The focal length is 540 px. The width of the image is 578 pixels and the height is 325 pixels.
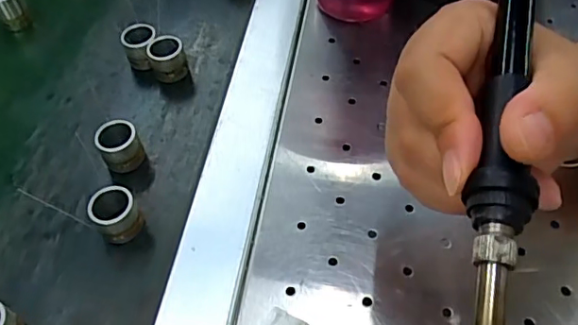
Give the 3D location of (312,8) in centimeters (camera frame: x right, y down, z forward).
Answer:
(1.8, -11.9, 41.6)

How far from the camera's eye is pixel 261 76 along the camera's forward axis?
36.8cm

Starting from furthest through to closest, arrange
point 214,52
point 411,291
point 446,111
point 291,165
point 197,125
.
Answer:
point 214,52
point 197,125
point 291,165
point 411,291
point 446,111

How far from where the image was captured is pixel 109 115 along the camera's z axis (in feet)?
1.207

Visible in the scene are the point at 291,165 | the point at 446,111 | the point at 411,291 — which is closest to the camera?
the point at 446,111

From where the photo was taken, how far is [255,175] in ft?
1.063

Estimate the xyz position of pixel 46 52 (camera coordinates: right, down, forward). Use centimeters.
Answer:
(-19.0, -8.6, 42.2)

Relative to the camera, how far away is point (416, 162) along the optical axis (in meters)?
0.197

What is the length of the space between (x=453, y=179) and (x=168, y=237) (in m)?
0.190

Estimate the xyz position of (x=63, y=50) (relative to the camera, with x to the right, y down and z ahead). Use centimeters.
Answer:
(-17.6, -8.7, 42.0)

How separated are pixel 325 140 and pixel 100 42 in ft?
0.680

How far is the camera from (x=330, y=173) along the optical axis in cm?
32.1

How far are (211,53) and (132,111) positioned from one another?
73 millimetres

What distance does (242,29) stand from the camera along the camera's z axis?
409mm

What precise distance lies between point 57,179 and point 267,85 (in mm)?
147

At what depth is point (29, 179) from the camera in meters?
0.337

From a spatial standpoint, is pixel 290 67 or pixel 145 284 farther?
pixel 290 67

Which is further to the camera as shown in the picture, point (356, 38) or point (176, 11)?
point (176, 11)

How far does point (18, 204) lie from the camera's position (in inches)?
12.83

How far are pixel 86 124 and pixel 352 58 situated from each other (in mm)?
188

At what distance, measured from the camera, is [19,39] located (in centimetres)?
43.9

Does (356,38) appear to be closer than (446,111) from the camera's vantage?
No

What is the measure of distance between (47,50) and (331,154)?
249 mm
